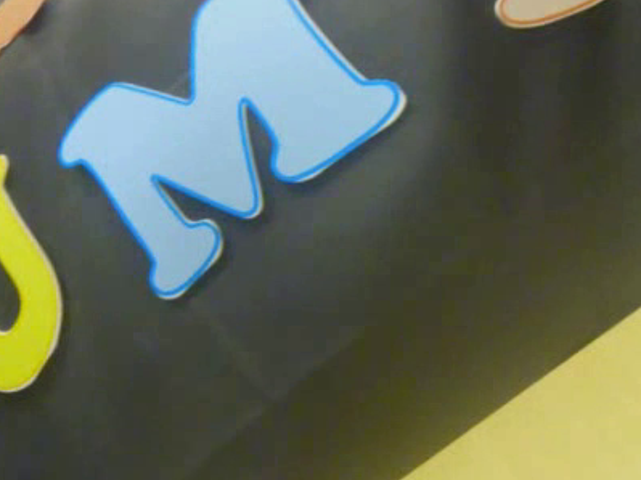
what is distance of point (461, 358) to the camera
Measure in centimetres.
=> About 59.7 centimetres
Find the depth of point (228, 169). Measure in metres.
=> About 0.567 metres
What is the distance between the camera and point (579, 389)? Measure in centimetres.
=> About 51.7 centimetres
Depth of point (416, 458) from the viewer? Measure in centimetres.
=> About 63.6 centimetres
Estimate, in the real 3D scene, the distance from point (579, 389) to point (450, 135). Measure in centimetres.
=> About 35.3 centimetres
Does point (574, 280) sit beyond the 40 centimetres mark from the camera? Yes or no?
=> Yes
